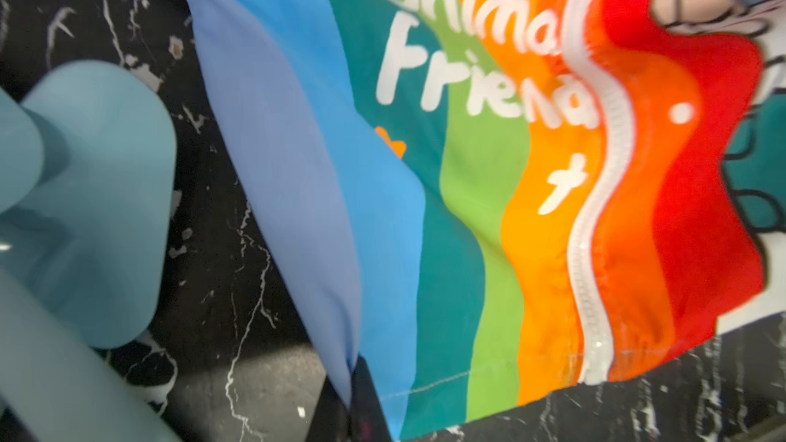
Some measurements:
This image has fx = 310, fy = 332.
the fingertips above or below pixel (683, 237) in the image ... Below
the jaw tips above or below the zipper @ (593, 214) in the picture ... Below
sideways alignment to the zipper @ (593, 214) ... Right by 124 mm
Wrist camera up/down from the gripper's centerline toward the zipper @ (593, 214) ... Up
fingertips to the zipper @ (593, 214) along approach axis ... 75 mm
